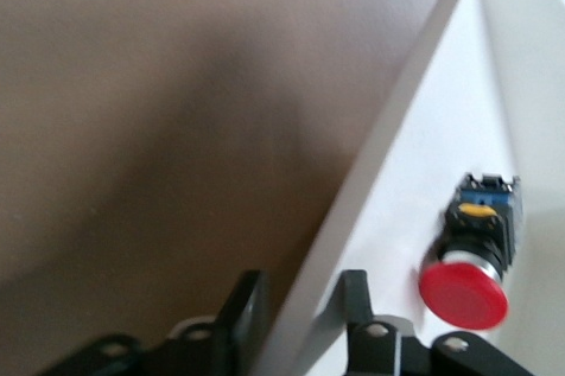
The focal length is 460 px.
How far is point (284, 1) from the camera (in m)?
0.323
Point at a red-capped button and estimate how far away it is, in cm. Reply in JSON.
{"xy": [459, 292], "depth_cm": 20.0}
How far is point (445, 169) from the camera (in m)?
0.238
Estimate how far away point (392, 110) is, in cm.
18.2
